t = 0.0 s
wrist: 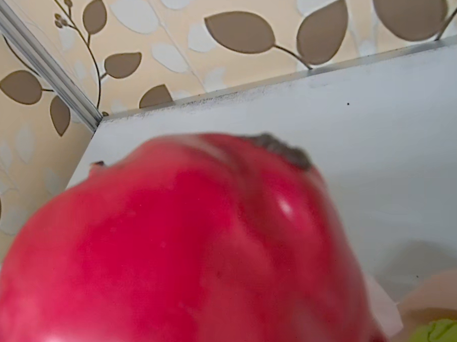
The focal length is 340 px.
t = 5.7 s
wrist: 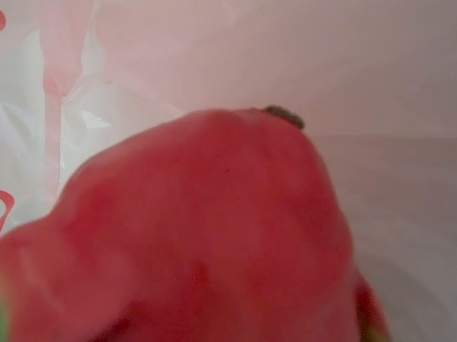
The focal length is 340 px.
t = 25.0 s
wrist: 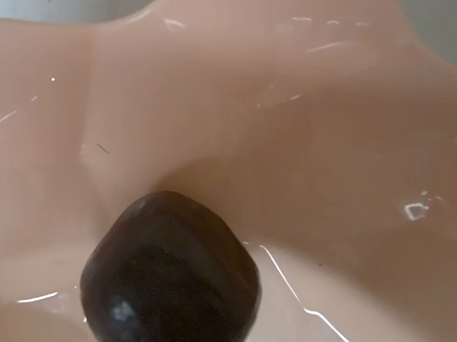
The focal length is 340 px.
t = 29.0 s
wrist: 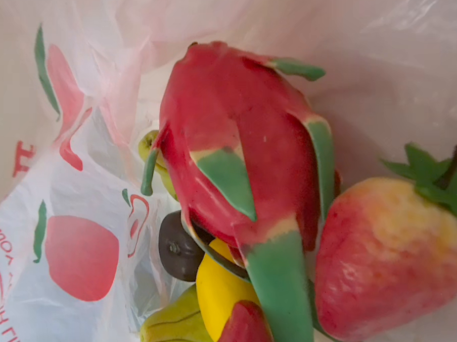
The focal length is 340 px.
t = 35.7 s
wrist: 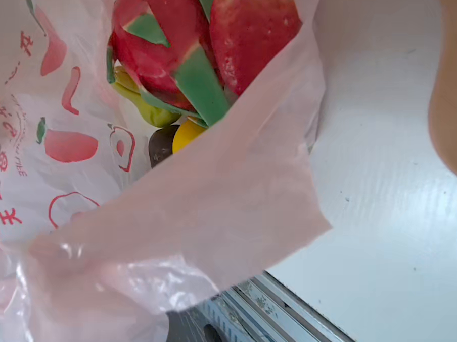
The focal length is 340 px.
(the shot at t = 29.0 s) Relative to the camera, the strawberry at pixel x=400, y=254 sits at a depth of 142 mm.
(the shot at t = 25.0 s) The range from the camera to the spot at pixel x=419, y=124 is 108 mm.
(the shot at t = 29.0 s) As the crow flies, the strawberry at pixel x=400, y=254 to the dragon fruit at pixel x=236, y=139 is 79 mm.
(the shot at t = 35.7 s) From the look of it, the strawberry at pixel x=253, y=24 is 217 mm from the camera.
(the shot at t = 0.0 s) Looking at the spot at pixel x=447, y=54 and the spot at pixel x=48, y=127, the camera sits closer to the spot at pixel x=447, y=54.
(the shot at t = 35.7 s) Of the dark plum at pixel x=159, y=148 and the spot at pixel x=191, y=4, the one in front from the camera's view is the spot at pixel x=191, y=4.
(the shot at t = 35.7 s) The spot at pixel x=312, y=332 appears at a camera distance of 302 mm.
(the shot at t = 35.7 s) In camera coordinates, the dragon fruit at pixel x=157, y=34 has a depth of 246 mm.
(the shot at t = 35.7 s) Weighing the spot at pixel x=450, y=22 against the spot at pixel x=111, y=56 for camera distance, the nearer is the spot at pixel x=450, y=22.
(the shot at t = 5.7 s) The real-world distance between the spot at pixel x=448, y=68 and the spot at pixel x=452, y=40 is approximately 7 mm.
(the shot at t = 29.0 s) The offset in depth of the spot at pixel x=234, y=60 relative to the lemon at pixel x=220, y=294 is -38 mm.
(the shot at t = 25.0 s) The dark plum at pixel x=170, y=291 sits 99 mm from the camera.
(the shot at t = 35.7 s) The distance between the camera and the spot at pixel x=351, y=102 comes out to 230 mm.
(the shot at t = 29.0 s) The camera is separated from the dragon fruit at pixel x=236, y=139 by 170 mm.
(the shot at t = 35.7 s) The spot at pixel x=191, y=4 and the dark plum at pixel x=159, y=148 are 141 mm apart.
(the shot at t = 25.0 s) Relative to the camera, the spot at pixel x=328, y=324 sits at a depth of 154 mm.
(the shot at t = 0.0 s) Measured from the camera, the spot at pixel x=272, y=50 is 565 mm away.
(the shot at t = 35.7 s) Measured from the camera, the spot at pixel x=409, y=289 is 228 mm away.
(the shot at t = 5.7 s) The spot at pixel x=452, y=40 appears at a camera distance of 112 mm.
